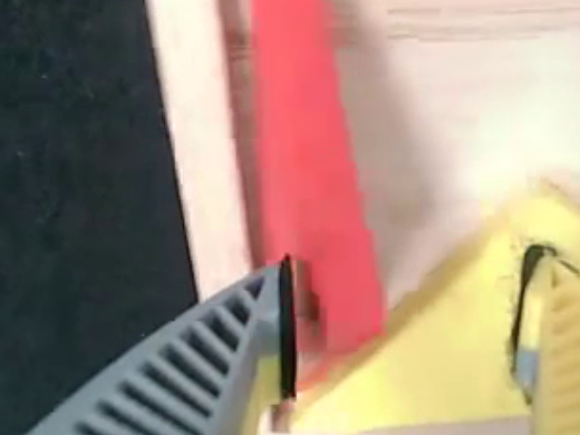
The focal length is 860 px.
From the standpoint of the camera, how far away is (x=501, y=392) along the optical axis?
0.526 ft

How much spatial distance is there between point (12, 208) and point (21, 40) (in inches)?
1.22

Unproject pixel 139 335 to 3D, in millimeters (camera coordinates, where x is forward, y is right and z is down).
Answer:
(166, -28, 22)

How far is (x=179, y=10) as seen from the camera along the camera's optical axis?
5.12 inches

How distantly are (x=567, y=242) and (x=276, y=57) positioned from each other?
59 millimetres

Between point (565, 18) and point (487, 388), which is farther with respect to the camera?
point (487, 388)

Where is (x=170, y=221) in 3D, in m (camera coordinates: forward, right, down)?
(0.154, -0.021, 0.001)

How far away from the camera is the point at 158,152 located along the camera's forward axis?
148mm

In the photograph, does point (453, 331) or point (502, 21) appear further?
point (453, 331)

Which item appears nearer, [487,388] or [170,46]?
[170,46]

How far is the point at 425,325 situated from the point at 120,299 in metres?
0.056

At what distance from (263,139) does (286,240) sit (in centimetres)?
1.7

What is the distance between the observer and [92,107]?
0.475ft

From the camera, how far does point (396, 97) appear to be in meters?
0.136

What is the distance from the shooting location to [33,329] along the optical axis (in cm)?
16.8

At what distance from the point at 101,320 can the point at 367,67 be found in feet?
0.233

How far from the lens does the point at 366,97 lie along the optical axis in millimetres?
136

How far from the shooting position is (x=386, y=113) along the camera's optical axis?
0.450 ft

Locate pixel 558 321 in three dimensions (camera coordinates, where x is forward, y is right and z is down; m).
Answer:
(0.114, 0.036, 0.014)

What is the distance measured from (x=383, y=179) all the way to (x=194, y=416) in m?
0.060

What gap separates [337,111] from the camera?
0.432ft
